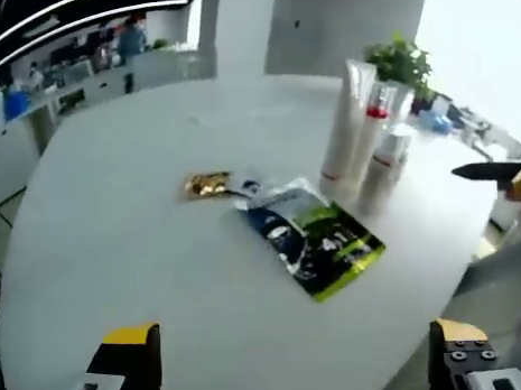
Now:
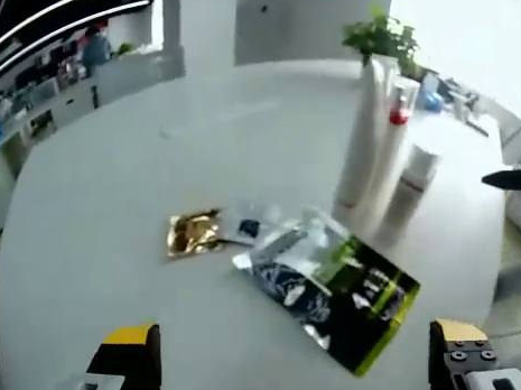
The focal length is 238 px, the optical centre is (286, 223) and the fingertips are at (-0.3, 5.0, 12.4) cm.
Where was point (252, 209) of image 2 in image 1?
[255, 175]
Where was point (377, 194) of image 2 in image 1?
[357, 173]
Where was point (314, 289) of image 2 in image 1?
[292, 230]
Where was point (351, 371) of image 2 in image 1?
[312, 295]
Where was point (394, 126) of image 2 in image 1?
[373, 118]
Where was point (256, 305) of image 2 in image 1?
[245, 238]
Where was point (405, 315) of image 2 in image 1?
[368, 266]
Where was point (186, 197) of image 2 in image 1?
[204, 164]
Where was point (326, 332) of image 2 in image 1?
[295, 261]
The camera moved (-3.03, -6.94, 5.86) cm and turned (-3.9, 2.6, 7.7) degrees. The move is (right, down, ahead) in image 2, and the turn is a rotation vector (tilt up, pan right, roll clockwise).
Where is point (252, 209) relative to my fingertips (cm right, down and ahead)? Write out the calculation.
Same point in image 1: (255, 175)
Lens distortion: small
Corrected for the turn = (255, 175) rotated by (3.9, -2.6, -7.7) degrees = (236, 163)
Shift in y = 163 − 209 = -46 px
Pixels from centre = 163 − 223 = -60 px
Depth = (focal length × move down − pixels from centre × move ahead) / shift = (238 × (-6.94) − (-60) × 5.86) / (-46) = (-1651.72 − (-351.6)) / (-46) = -1300.12 / (-46) = 28.3 cm
Right of the camera = (x − centre x) × depth / focal length = (252 − 286) × 28.3 / 238 = -4.0 cm
Down from the camera = (y − centre y) × depth / focal length = (209 − 223) × 28.3 / 238 = -1.7 cm
From the fingertips = (right, down, depth) − fingertips = (-4.0, -1.7, 28.3) − (-0.3, 5.0, 12.4) = (-3.7, -6.7, 15.9) cm
Between the fingers? no
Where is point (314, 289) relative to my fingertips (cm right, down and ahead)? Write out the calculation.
Same point in image 1: (292, 230)
Lens distortion: small
Corrected for the turn = (292, 230) rotated by (3.9, -2.6, -7.7) degrees = (281, 214)
Shift in y = 214 − 289 = -75 px
Pixels from centre = 214 − 223 = -9 px
Depth = (focal length × move down − pixels from centre × move ahead) / shift = (238 × (-6.94) − (-9) × 5.86) / (-75) = (-1651.72 − (-52.74)) / (-75) = -1598.98 / (-75) = 21.3 cm
Right of the camera ≈ 2.6 cm
Down from the camera ≈ 6.1 cm
From the fingertips = (right, down, depth) − fingertips = (2.6, 6.1, 21.3) − (-0.3, 5.0, 12.4) = (2.9, 1.1, 8.9) cm
Between the fingers? no
